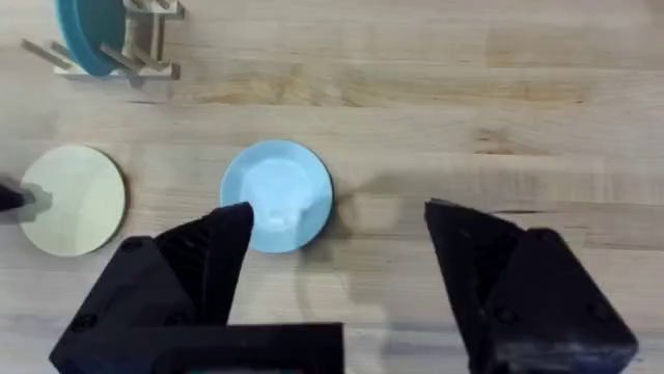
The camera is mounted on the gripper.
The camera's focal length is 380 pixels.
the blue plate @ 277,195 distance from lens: 38.6 cm
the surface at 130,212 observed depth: 39.8 cm
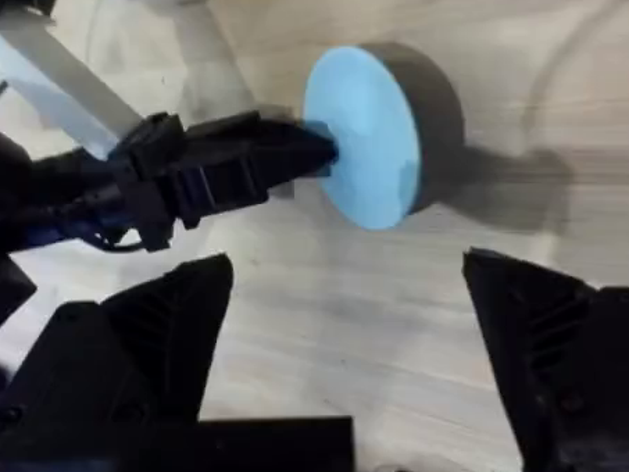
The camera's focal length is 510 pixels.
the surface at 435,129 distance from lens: 30.7 cm
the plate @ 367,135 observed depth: 30.2 cm
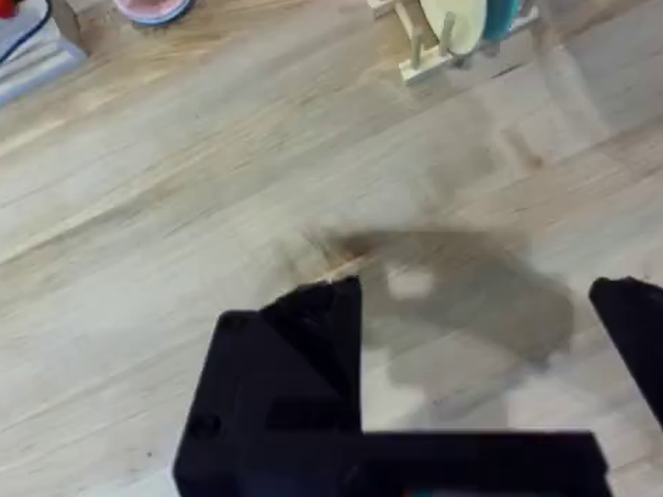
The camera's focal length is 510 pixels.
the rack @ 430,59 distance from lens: 43.2 cm
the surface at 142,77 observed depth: 48.0 cm
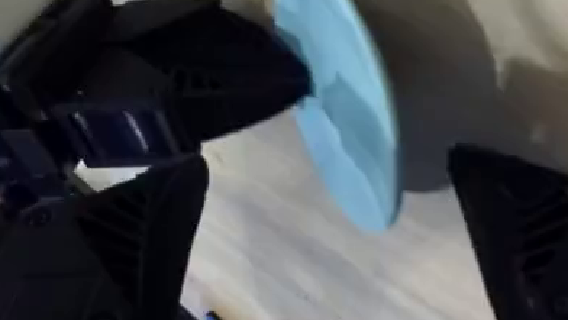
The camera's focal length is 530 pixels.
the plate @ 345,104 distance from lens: 20.5 cm
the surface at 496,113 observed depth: 19.0 cm
